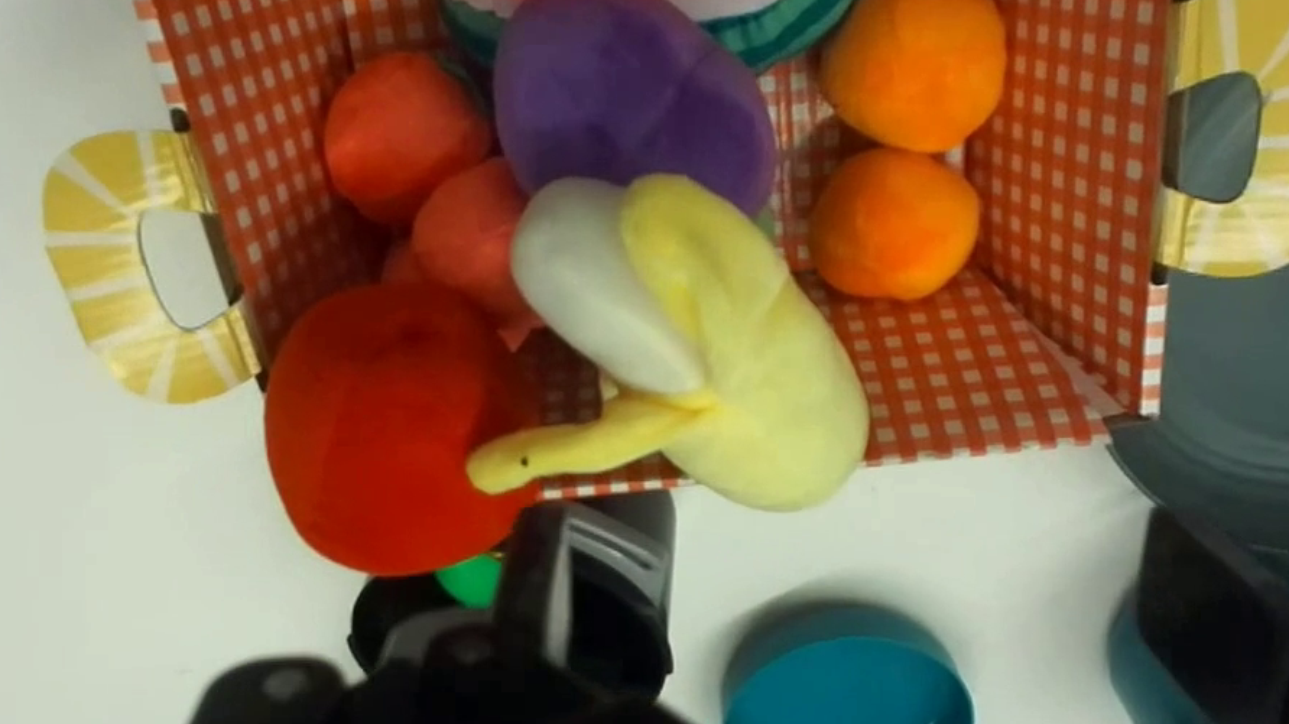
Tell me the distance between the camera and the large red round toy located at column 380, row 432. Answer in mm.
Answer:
265 mm.
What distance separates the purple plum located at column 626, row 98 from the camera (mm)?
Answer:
260 mm.
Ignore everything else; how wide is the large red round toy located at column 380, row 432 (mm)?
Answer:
72 mm.
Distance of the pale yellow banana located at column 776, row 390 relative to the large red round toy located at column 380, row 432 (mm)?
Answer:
99 mm.
